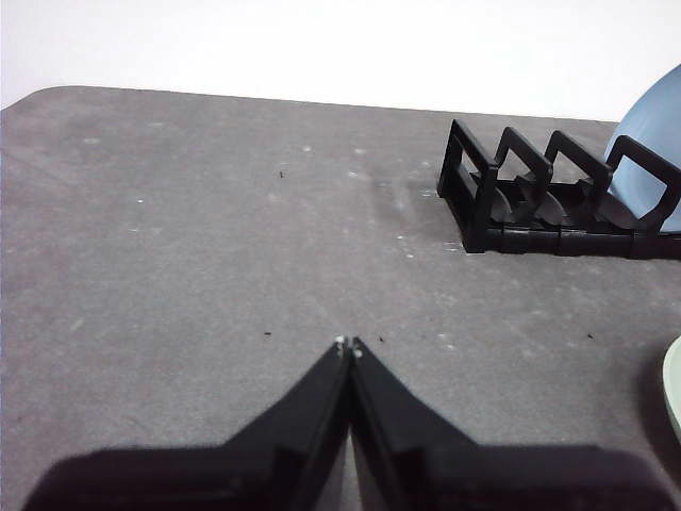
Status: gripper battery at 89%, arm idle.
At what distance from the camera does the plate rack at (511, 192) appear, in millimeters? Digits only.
479

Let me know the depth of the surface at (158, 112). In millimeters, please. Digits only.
616

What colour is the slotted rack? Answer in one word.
Black

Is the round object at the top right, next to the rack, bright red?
No, the round object next to the rack is light blue.

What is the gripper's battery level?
89%

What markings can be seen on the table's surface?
The surface has faint pale smudges and a few small dark specks.

